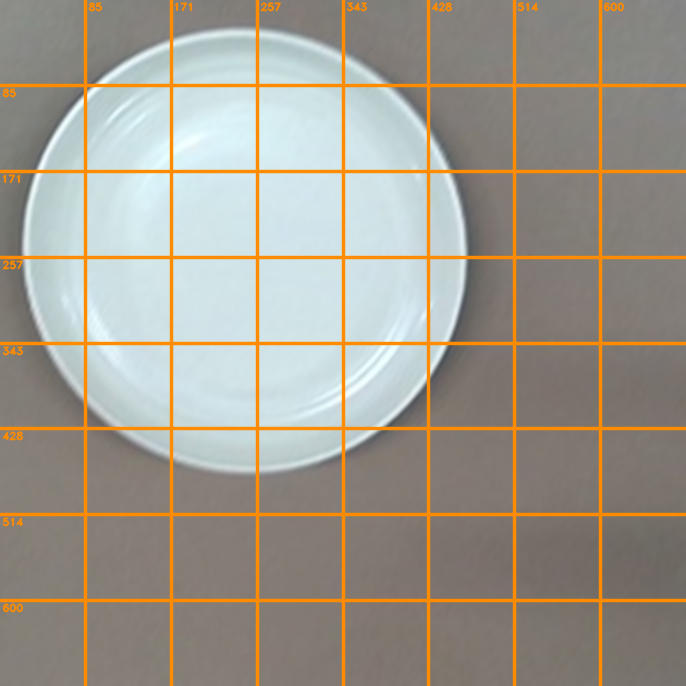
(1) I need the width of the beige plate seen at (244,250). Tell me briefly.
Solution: Probably around 19.9 centimeters.
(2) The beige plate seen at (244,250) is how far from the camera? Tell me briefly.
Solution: Somewhere near 50.3 centimeters.
